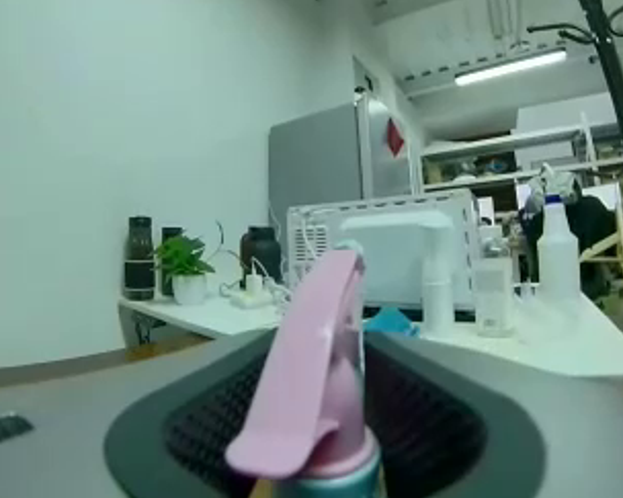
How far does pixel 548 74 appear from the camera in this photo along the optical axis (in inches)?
108.04

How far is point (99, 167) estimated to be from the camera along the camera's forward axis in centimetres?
85.5

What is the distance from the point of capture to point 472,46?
263.3 centimetres

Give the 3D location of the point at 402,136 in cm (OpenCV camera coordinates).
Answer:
(45.2, -54.4, 141.7)

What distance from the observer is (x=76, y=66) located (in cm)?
74.3

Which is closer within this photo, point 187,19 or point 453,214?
point 453,214

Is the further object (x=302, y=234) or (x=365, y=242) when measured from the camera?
(x=302, y=234)

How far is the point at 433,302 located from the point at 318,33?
2.093 meters

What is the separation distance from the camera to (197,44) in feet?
3.610

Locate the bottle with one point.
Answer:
(306, 470)

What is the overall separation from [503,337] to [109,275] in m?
1.033

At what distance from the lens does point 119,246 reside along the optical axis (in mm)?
927

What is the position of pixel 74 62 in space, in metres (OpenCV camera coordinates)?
(-0.766, -0.544, 0.734)

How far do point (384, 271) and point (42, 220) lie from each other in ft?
3.003

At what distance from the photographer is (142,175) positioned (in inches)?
38.54

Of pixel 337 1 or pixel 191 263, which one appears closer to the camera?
pixel 191 263

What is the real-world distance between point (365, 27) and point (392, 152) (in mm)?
1460

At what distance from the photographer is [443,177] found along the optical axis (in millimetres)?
3467
